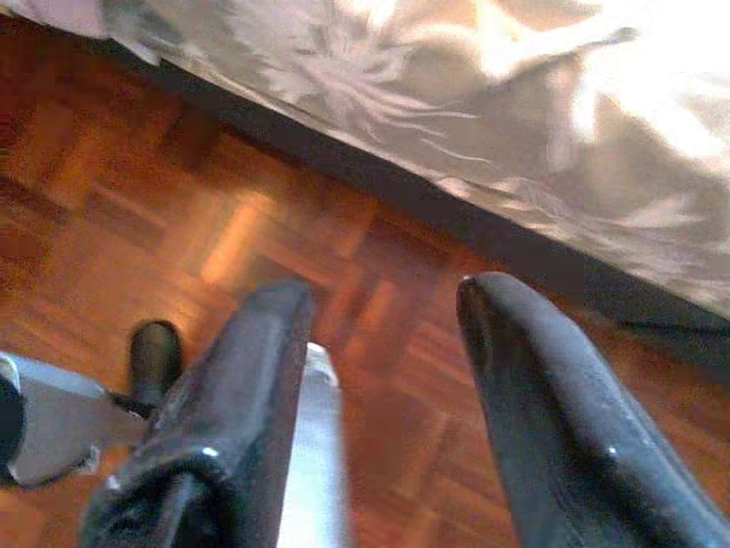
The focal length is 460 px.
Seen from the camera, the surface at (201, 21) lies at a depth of 35.1 centimeters.
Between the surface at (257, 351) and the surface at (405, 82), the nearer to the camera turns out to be the surface at (257, 351).
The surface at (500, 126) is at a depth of 31.3 centimeters.
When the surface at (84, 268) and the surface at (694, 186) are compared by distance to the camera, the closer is the surface at (694, 186).
